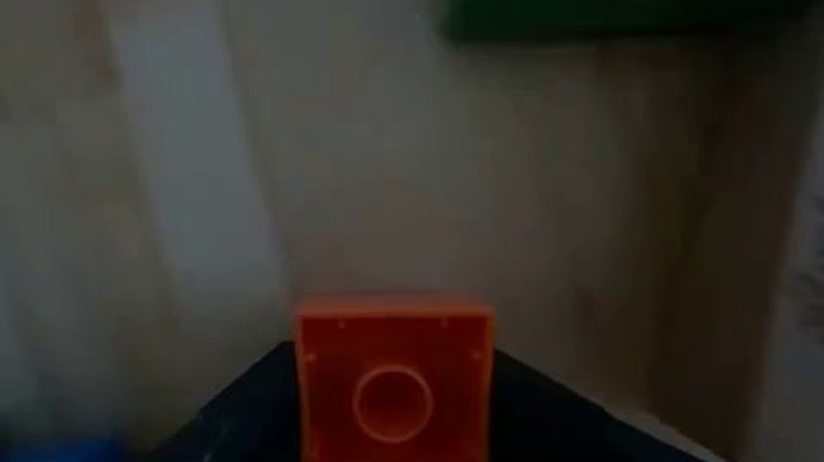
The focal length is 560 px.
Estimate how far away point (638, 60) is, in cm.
10.5
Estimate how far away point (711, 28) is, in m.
0.10
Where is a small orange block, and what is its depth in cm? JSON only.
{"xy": [393, 351], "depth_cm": 8.4}
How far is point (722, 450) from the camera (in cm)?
9.4
